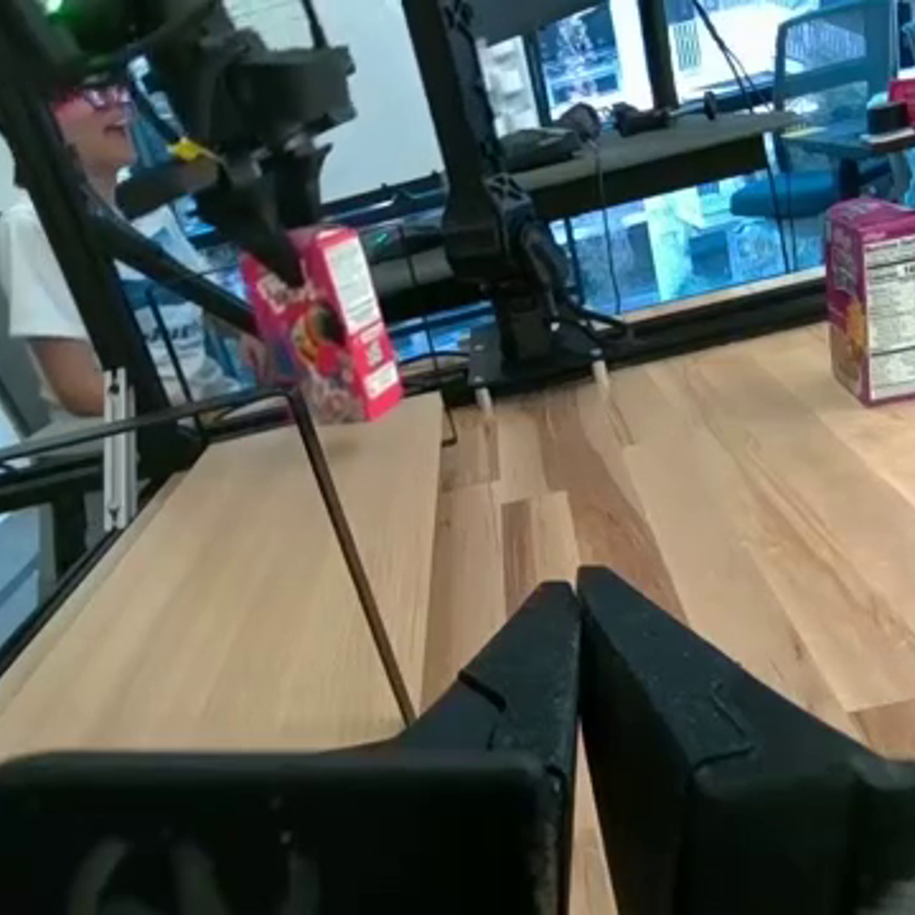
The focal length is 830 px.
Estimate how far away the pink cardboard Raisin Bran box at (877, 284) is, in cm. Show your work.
Actual span ≈ 13.3 cm
Edges: (875, 199), (881, 402)
Apparent span = √((881 − 875)² + (402 − 199)²) = 203 px
Distance from the camera = focal length × actual span ÷ apparent span = 830 × 13.3 ÷ 203 = 54.4 cm
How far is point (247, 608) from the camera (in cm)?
42.3
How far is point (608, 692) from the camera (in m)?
0.081
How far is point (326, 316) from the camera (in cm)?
53.2
